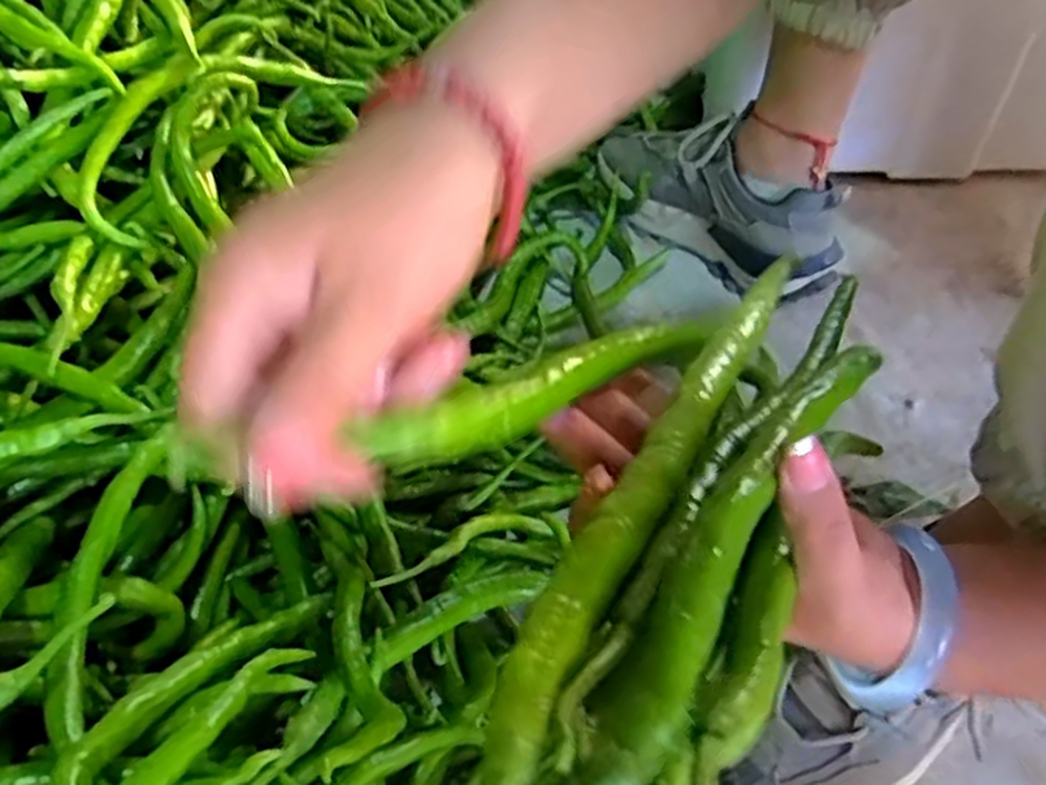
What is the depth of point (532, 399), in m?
0.27
